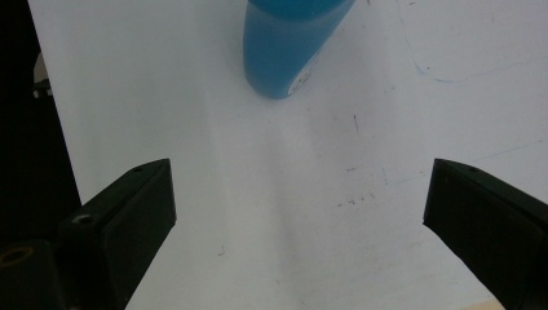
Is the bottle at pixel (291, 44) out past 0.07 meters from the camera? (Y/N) Y
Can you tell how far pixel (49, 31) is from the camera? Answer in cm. Around 22.7 centimeters.
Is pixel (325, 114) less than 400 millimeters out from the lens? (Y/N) Y
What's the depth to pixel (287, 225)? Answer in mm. It's roughly 237 millimeters from the lens.
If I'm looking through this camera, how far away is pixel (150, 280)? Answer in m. About 0.231 meters.
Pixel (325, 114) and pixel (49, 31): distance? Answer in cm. I get 23.6 centimeters.
